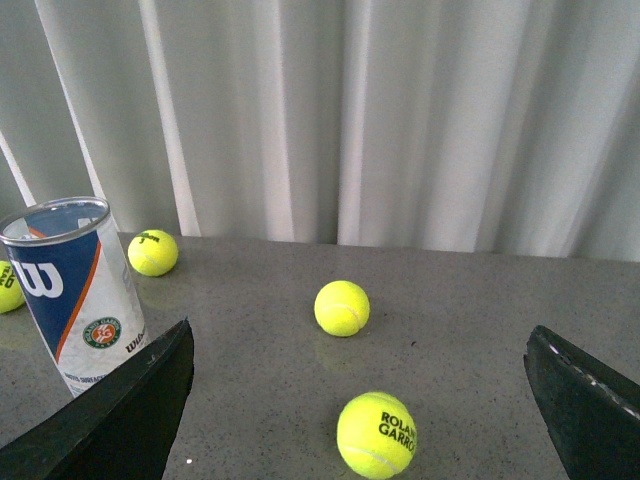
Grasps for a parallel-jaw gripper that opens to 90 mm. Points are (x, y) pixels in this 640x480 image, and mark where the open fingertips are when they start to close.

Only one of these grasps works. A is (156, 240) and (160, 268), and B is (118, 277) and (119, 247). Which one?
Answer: A

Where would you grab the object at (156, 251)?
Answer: [[123, 259], [180, 243]]

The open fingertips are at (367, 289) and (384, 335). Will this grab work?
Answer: No

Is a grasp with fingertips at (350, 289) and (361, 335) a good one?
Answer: Yes

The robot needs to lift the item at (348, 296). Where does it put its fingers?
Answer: [[306, 308], [378, 314]]

